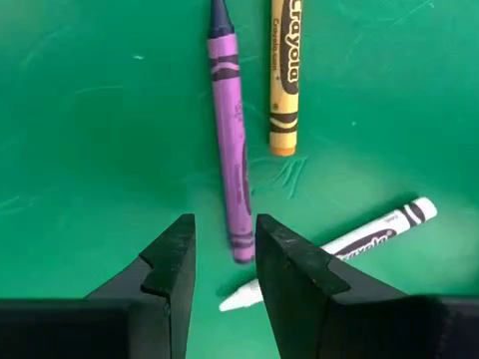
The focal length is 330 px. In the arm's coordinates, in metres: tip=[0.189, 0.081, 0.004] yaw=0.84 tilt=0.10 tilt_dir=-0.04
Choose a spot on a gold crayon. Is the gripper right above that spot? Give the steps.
Gold crayon: at (287, 25)
Spot straight below the gripper: (227, 218)
Offset right in the image ≈ 0.016 m
Offset up in the image ≈ 0.064 m
Image right, in the arm's axes = (cos(yaw), sin(yaw)) = (cos(0.84), sin(0.84)) = (0.667, 0.745)
Image up, in the arm's axes = (-sin(yaw), cos(yaw)) = (-0.745, 0.667)
Move = offset right * image right + offset up * image up = 0.016 * (0.667, 0.745) + 0.064 * (-0.745, 0.667) = (-0.037, 0.055) m
Goal = tip + move = (0.189, 0.081) + (-0.037, 0.055) = (0.152, 0.136) m
Length of the move = sqrt((-0.037)^2 + 0.055^2) = 0.066 m
Lined up (within 0.02 m)? 0.066 >= 0.02, so no
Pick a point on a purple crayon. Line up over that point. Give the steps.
Purple crayon: at (221, 40)
Spot straight below the gripper: (227, 218)
Offset right in the image ≈ -0.005 m
Offset up in the image ≈ 0.059 m
Image right, in the arm's axes = (cos(yaw), sin(yaw)) = (cos(0.84), sin(0.84)) = (0.667, 0.745)
Image up, in the arm's axes = (-sin(yaw), cos(yaw)) = (-0.745, 0.667)
Move = offset right * image right + offset up * image up = -0.005 * (0.667, 0.745) + 0.059 * (-0.745, 0.667) = (-0.047, 0.036) m
Goal = tip + move = (0.189, 0.081) + (-0.047, 0.036) = (0.142, 0.117) m
Length of the move = sqrt((-0.047)^2 + 0.036^2) = 0.059 m
Lined up already (within 0.02 m)? 0.059 >= 0.02, so no
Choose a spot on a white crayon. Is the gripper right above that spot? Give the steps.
White crayon: at (418, 210)
Spot straight below the gripper: (227, 218)
Offset right in the image ≈ 0.078 m
Offset up in the image ≈ -0.003 m
Image right, in the arm's axes = (cos(yaw), sin(yaw)) = (cos(0.84), sin(0.84)) = (0.667, 0.745)
Image up, in the arm's axes = (-sin(yaw), cos(yaw)) = (-0.745, 0.667)
Move = offset right * image right + offset up * image up = 0.078 * (0.667, 0.745) + (-0.003) * (-0.745, 0.667) = (0.054, 0.056) m
Goal = tip + move = (0.189, 0.081) + (0.054, 0.056) = (0.243, 0.137) m
Length of the move = sqrt(0.054^2 + 0.056^2) = 0.078 m
Lined up (within 0.02 m)? 0.078 >= 0.02, so no
